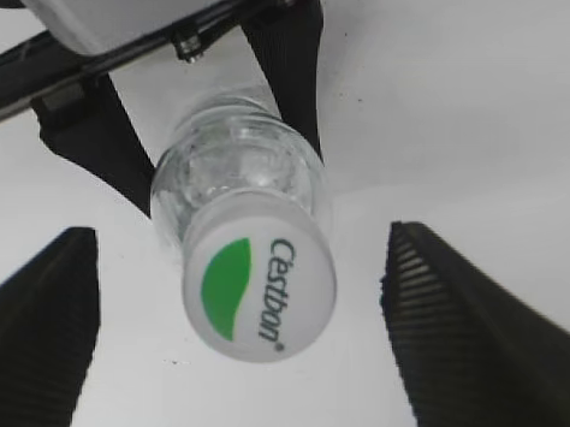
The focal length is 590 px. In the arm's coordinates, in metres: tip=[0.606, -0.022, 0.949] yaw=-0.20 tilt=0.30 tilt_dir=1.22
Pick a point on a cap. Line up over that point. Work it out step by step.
Cap: pixel (260, 300)
Where the gripper would land: (246, 269)
Gap right in the picture ~ 0.002 m
Gap up in the picture ~ -0.005 m
Picture right, in the arm's axes = (cos(yaw), sin(yaw)) = (cos(-0.20), sin(-0.20)) = (0.980, -0.199)
Picture up, in the arm's axes = (-sin(yaw), cos(yaw)) = (0.199, 0.980)
Move = gap right * picture right + gap up * picture up = 0.002 * (0.980, -0.199) + (-0.005) * (0.199, 0.980) = (0.001, -0.005) m
Target = tip + move = (0.606, -0.022) + (0.001, -0.005) = (0.607, -0.027) m
Length of the move = sqrt(0.001**2 + (-0.005)**2) = 0.005 m
Lined up already (within 0.02 m)? 0.005 < 0.02, so yes
